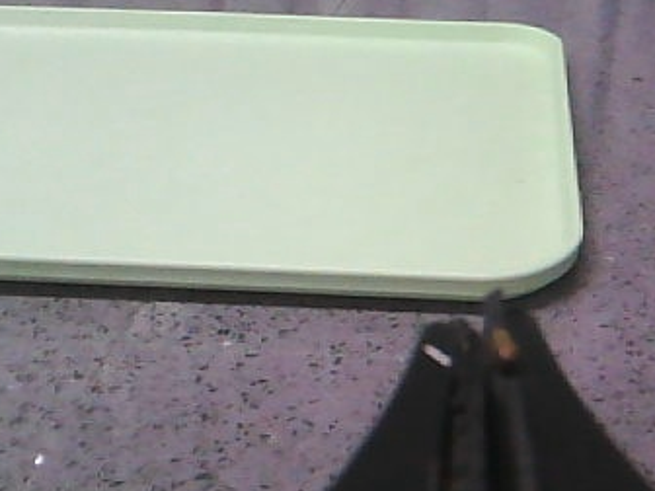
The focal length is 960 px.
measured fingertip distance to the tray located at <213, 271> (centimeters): 19.4
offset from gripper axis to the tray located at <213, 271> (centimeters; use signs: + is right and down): (-8.0, 7.3)
